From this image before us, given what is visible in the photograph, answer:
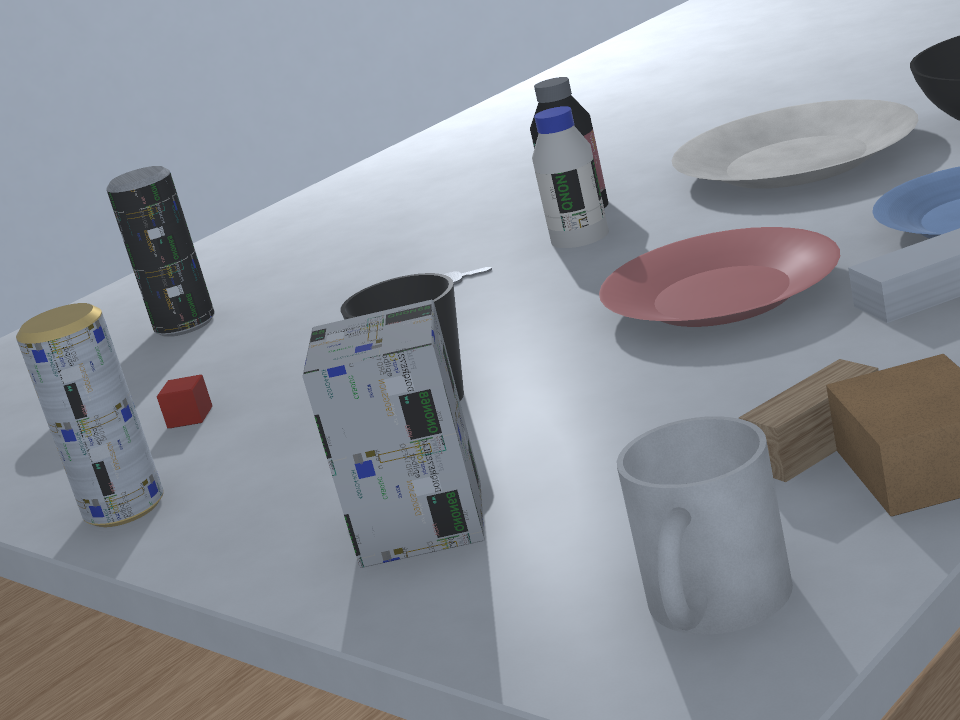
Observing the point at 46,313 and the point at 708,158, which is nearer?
the point at 46,313

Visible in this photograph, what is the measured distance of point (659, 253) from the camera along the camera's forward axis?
116.3 centimetres

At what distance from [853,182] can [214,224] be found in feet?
10.891

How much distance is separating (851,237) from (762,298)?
12.2 cm

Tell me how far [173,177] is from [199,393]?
11.001 feet

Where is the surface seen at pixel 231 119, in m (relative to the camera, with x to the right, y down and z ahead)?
(-0.677, -0.656, 4.287)

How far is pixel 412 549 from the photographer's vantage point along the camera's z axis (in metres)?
0.855

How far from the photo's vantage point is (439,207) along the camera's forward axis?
1477 millimetres

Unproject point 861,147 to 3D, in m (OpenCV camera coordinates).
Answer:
(0.323, -0.180, 1.331)

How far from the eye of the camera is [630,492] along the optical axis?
0.715 m

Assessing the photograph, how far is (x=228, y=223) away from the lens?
440.3 cm

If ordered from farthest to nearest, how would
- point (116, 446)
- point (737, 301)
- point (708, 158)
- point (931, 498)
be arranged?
point (708, 158) → point (737, 301) → point (116, 446) → point (931, 498)

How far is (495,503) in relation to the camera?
2.928 feet

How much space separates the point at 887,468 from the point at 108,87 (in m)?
3.788

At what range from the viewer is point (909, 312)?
3.278ft

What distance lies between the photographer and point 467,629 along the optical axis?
2.542 ft

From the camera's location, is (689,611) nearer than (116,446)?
Yes
